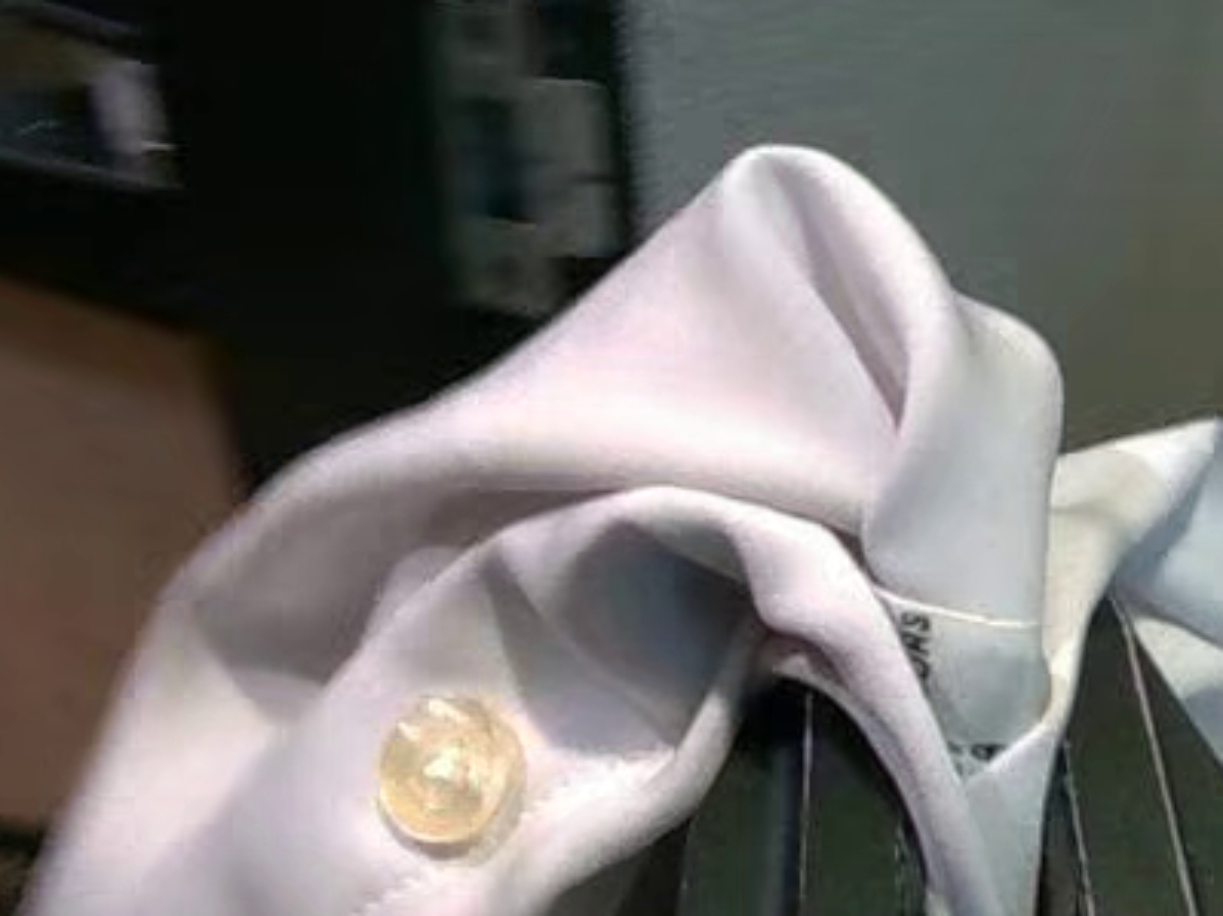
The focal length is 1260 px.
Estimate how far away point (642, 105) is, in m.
0.284
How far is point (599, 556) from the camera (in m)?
0.084
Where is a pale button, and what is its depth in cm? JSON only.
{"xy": [449, 770], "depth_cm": 8.6}
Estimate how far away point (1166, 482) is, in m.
0.100
